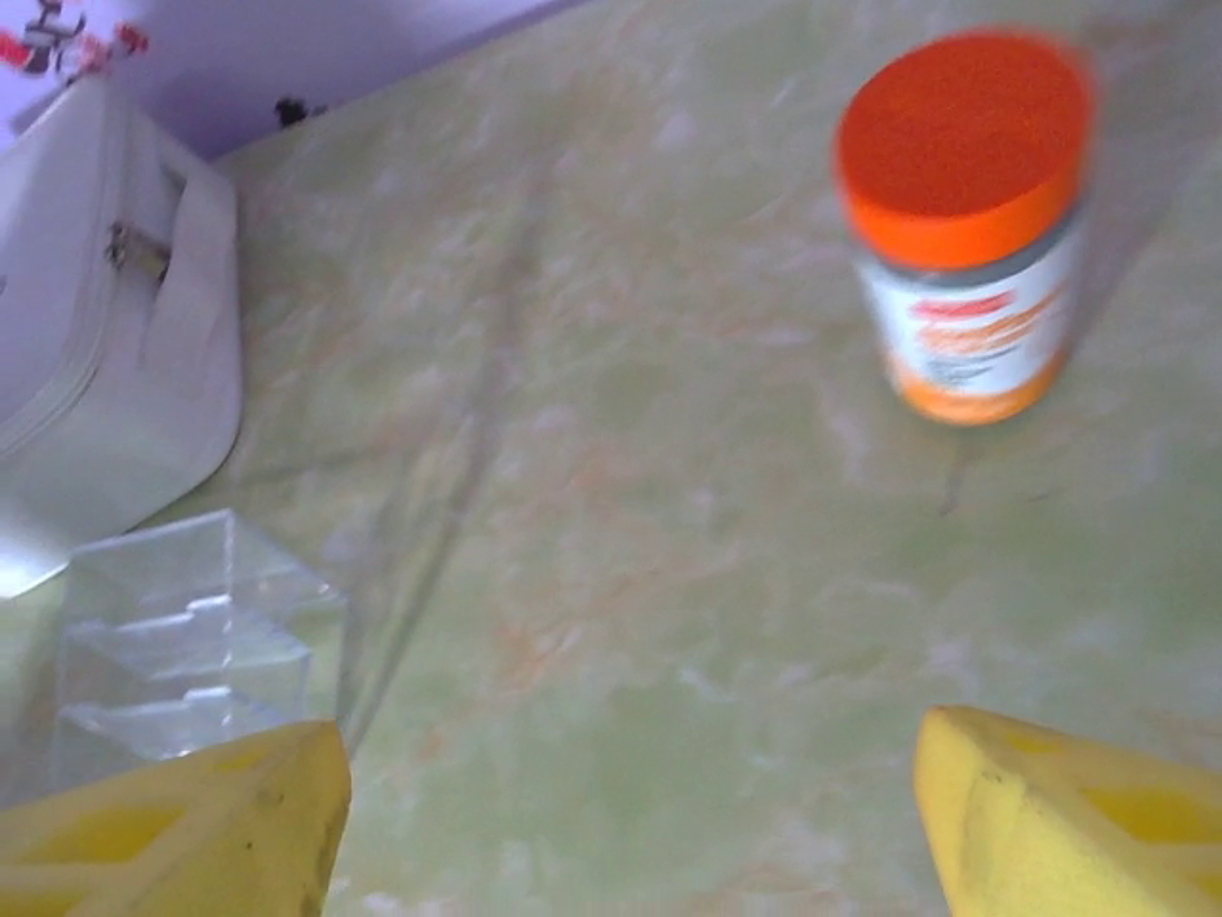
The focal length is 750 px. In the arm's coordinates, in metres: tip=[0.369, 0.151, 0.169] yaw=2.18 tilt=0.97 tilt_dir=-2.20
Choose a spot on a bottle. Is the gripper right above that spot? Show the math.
Bottle: at (965, 220)
Spot straight below the gripper: (856, 790)
Error right in the picture ≈ 0.058 m
Error up in the picture ≈ 0.102 m
Picture right, in the arm's axes = (cos(yaw), sin(yaw)) = (cos(2.18), sin(2.18)) = (-0.572, 0.820)
Picture up, in the arm's axes = (-sin(yaw), cos(yaw)) = (-0.820, -0.572)
Move = error right × picture right + error up × picture up = 0.058 × (-0.572, 0.820) + 0.102 × (-0.820, -0.572) = (-0.117, -0.011) m
Target = tip + move = (0.369, 0.151) + (-0.117, -0.011) = (0.252, 0.140) m
Distance to move = √((-0.117)² + (-0.011)²) = 0.118 m
Lined up (within 0.02 m)? 0.118 ≥ 0.02, so no
